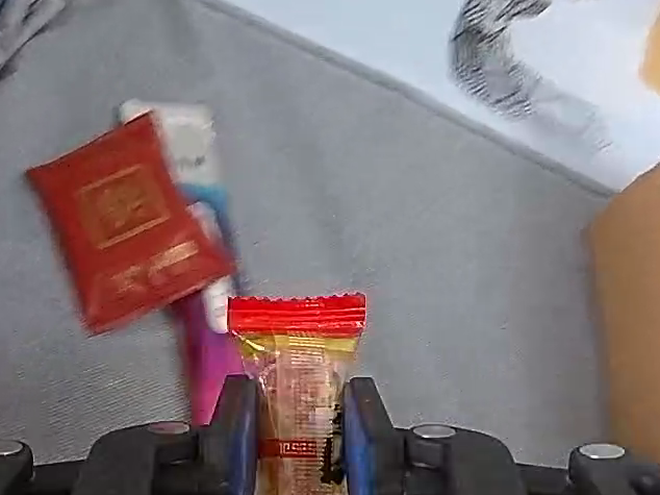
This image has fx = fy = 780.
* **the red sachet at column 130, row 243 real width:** 51 millimeters.
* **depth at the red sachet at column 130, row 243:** 282 millimeters.
